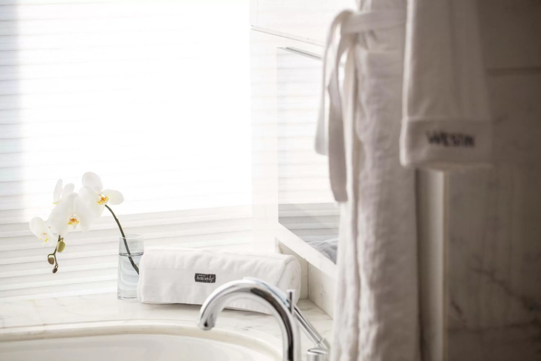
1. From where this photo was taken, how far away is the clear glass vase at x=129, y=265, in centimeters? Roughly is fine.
199 cm
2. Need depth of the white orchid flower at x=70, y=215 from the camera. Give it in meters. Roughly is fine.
1.93 m
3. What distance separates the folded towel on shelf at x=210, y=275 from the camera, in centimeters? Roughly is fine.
190 cm
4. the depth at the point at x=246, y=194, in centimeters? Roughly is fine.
223 cm
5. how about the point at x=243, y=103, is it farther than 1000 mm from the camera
yes
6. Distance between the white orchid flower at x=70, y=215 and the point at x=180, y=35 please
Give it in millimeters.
519 mm
